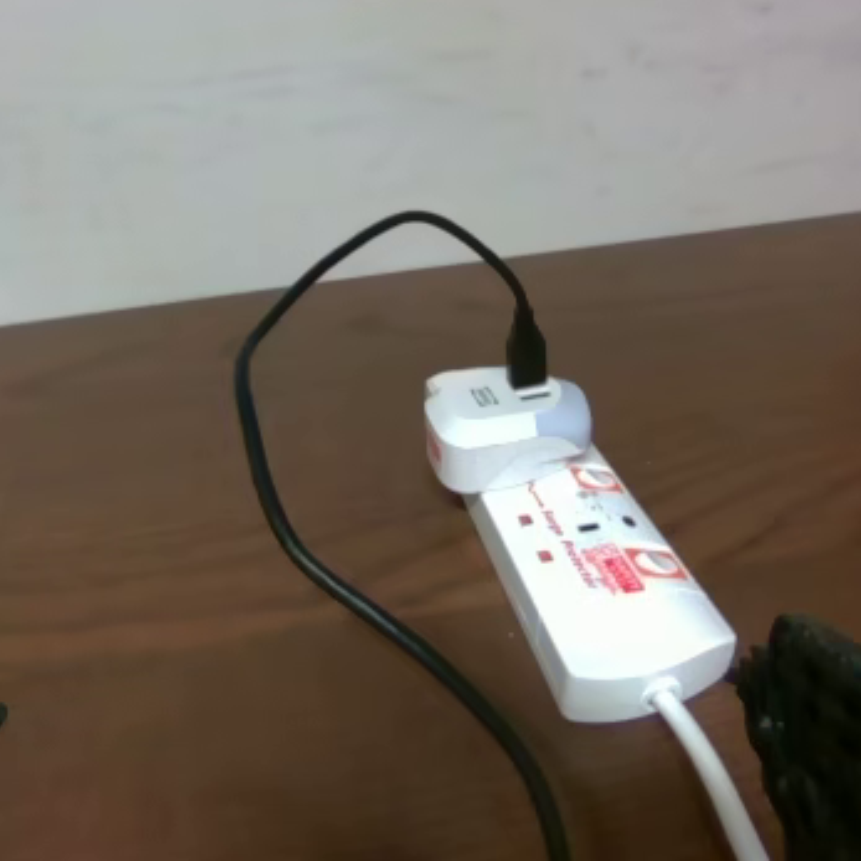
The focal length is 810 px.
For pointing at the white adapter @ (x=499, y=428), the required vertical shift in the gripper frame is down.
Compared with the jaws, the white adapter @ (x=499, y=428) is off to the right.
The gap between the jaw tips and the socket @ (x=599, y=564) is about 9.0 in.
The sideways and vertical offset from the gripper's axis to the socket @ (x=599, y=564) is 3.9 in to the right and 4.2 in down.
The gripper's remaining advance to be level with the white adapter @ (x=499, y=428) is 9.2 in.
